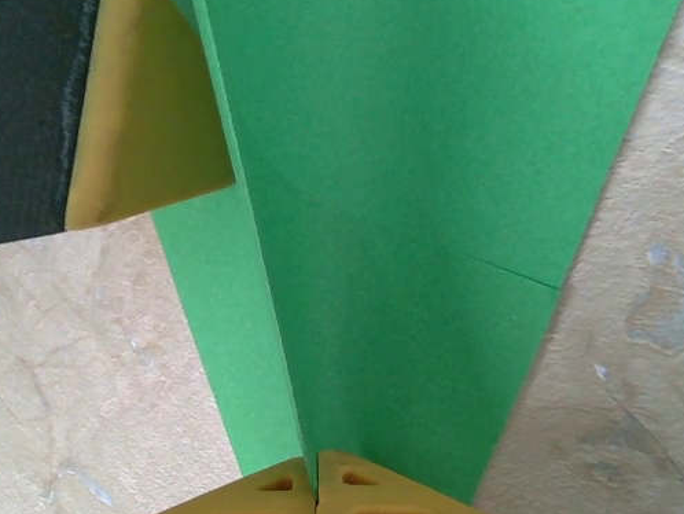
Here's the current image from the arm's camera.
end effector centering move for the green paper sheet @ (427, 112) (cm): right 2, then up 6
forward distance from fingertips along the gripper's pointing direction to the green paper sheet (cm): 2
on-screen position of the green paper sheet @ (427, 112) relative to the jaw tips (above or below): above
